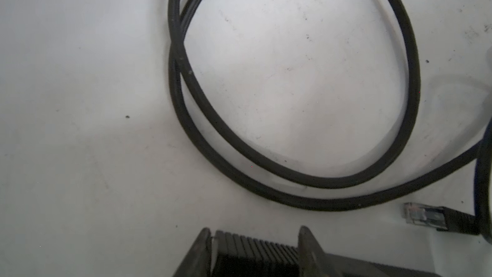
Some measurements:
Question: Do you know how far the fingertips are from the switch at 253,258? Report lengths in cm.
Answer: approx. 1.0 cm

